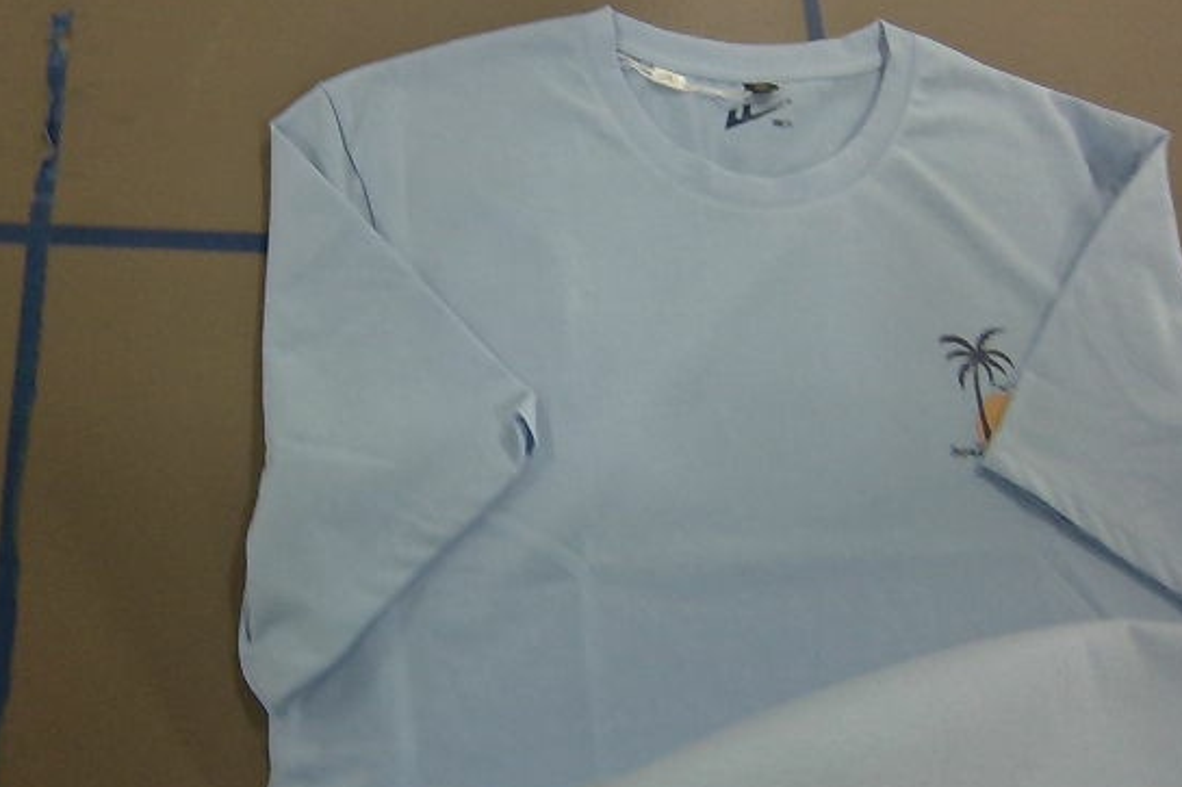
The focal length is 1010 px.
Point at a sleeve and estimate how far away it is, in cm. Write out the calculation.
Position in the image: (400, 423)
Edges: (265, 396), (533, 414)
Apparent span = sqrt((533 - 265)**2 + (414 - 396)**2) = 269 px
True span ~ 12.3 cm
Distance = focal length * true span / apparent span = 1010 * 12.3 / 269 = 46.2 cm
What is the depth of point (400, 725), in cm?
42.2
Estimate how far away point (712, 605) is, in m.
0.464
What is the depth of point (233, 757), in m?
0.412
